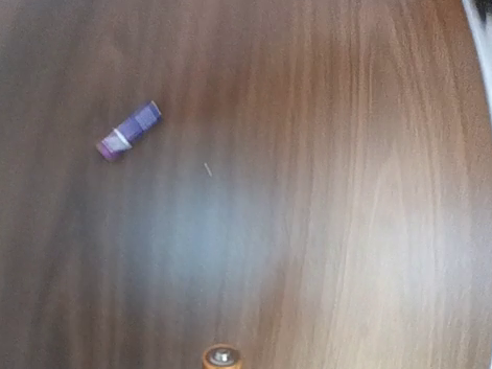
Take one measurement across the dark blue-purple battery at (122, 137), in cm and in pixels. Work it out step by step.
Actual size ≈ 4.4 cm
Edge pixels: (102, 156), (156, 106)
Size in the image = sqrt((156 - 102)^2 + (156 - 106)^2) = 74 px
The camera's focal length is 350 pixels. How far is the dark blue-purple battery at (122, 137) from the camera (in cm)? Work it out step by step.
Distance = focal length * actual size / size in the image = 350 * 4.4 / 74 = 20.8 cm
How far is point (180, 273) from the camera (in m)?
0.193
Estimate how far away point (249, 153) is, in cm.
19.9
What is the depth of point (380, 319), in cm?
18.0
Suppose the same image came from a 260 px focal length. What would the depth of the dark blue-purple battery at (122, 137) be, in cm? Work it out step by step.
Distance = focal length * actual size / size in the image = 260 * 4.4 / 74 = 15.5 cm
